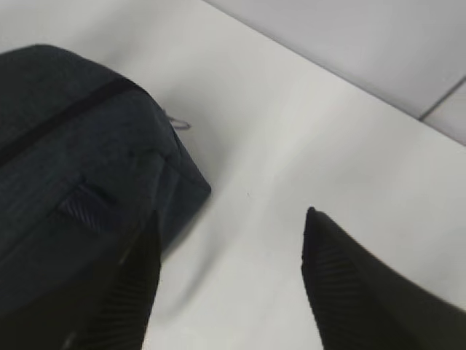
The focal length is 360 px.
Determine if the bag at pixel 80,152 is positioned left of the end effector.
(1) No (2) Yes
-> (2) Yes
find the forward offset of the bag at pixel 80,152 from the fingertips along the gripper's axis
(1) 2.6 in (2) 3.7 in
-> (2) 3.7 in
